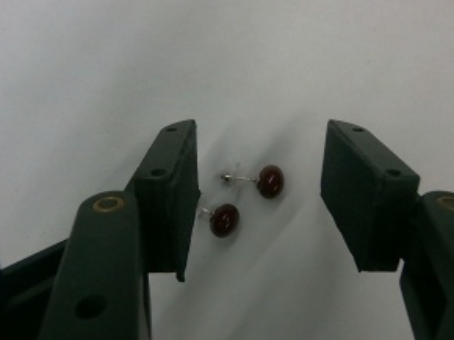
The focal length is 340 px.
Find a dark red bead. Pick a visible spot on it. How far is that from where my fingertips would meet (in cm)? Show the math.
Where the fingertips would meet: pixel (268, 169), depth ≈ 11.2 cm
Dark red bead: pixel (271, 176), depth ≈ 11.4 cm
Forward = object depth - fingertip depth = 11.4 - 11.2 = 0.2 cm
Right of the fingertips ≈ 0.1 cm
Down from the fingertips ≈ 0.2 cm
Distance = √(forward² + right² + down²) = √(0.2² + 0.1² + 0.2²) = 0.3 cm
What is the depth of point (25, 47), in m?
0.12
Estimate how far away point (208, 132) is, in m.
0.12
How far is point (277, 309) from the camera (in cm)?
12.0
